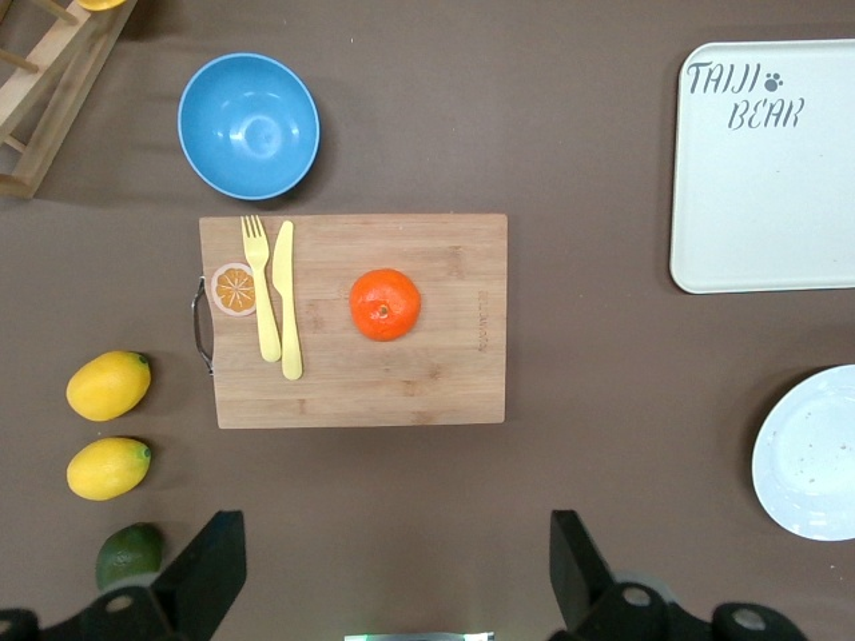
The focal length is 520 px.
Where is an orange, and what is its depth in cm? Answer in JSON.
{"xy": [384, 297], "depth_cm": 51.6}
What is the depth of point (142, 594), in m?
0.108
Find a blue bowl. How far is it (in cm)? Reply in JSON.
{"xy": [247, 114], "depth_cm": 53.0}
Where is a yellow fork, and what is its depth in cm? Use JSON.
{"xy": [257, 250], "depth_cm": 55.1}
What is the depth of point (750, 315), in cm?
60.5
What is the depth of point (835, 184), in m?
0.582
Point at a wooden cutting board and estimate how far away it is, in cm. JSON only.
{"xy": [437, 374], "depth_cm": 58.8}
